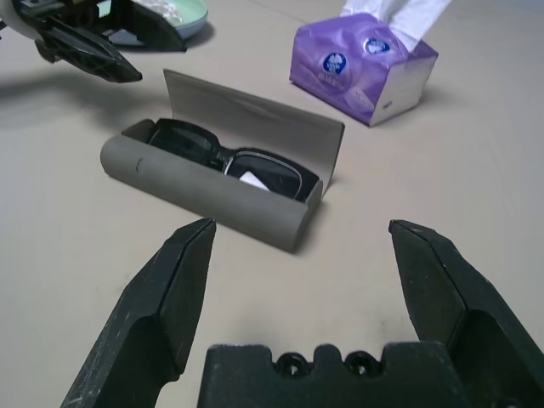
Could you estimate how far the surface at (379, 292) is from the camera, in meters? 0.196 m
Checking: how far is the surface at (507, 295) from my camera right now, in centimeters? 20.4 cm
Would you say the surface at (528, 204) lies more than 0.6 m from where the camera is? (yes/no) No
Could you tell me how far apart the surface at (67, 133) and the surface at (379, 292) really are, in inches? 10.7 in
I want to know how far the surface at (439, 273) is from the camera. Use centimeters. 8.9 cm
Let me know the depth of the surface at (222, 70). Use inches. 15.9 in
